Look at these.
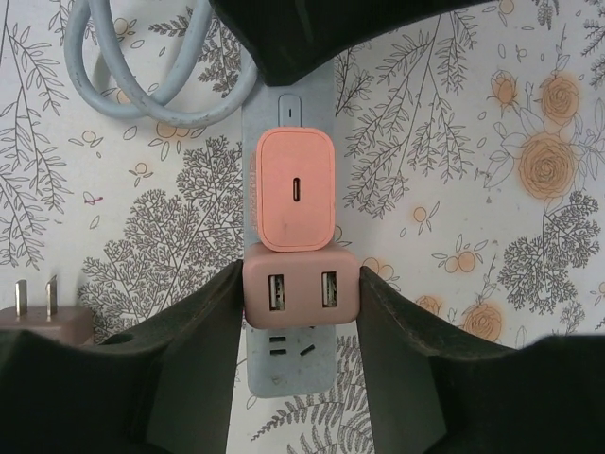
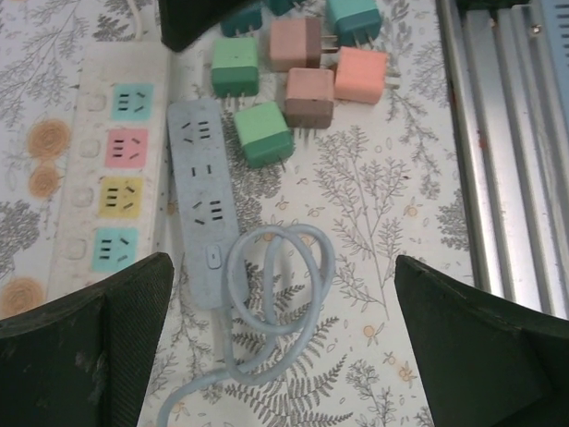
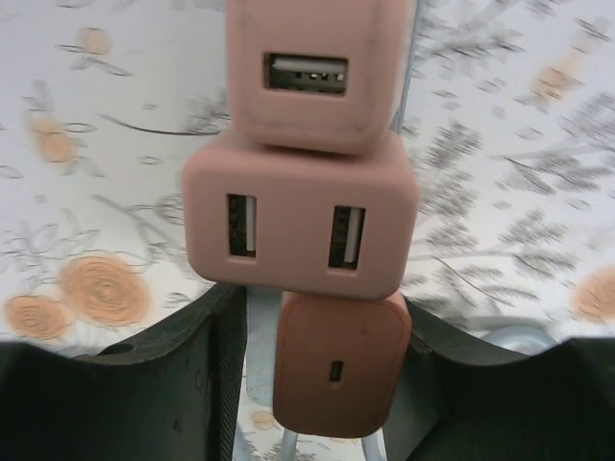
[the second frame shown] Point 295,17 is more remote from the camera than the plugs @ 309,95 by 4.8 cm.
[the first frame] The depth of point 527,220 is 22.9 cm.
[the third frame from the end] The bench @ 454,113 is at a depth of 21.5 cm.
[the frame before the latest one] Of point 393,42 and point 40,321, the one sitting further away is point 393,42.
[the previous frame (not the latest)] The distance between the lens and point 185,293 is 29.9 cm.
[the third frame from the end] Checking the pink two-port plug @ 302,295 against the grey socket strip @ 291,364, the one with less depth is the pink two-port plug.
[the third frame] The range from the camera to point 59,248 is 16.0 cm.
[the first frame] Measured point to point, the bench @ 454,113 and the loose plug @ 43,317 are 23.6 cm apart.
